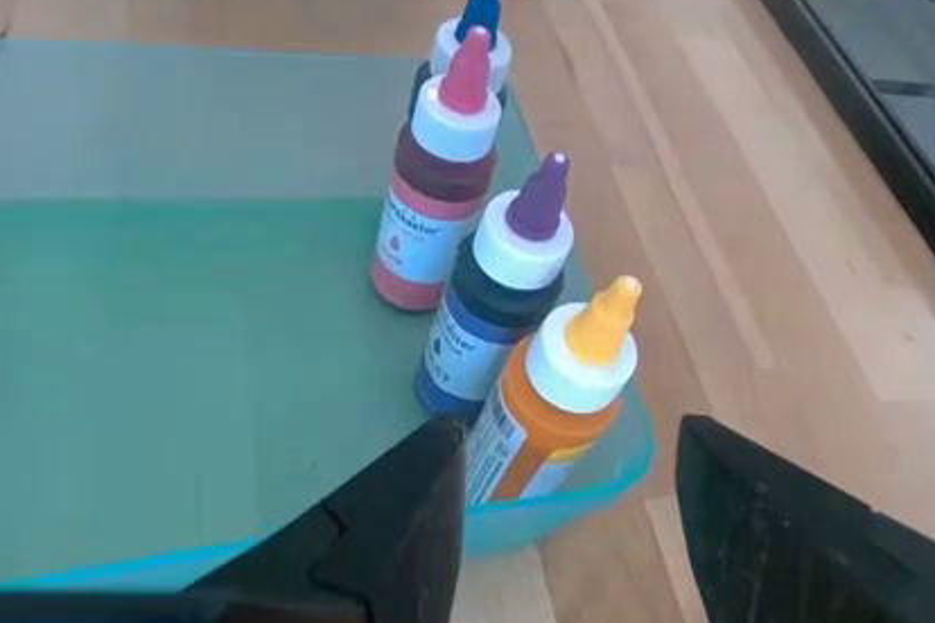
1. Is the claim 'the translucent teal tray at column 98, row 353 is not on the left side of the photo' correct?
no
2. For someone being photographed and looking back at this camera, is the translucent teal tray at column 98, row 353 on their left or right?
right
